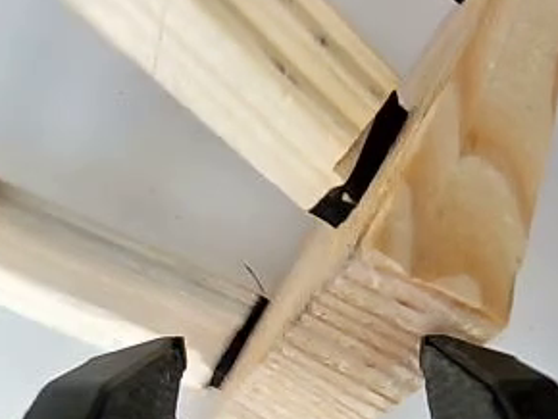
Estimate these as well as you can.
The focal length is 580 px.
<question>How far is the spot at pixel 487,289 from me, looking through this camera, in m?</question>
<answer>The spot at pixel 487,289 sits about 0.093 m away.</answer>
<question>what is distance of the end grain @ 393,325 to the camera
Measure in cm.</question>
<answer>It's 9.5 cm away.</answer>
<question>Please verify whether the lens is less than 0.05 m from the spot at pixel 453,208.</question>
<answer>no</answer>
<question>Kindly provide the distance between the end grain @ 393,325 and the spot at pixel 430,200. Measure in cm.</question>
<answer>2.2 cm or so.</answer>
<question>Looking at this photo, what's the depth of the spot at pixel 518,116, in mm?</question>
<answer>That's 122 mm.</answer>
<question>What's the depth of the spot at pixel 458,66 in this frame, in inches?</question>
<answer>Looks like 4.8 in.</answer>
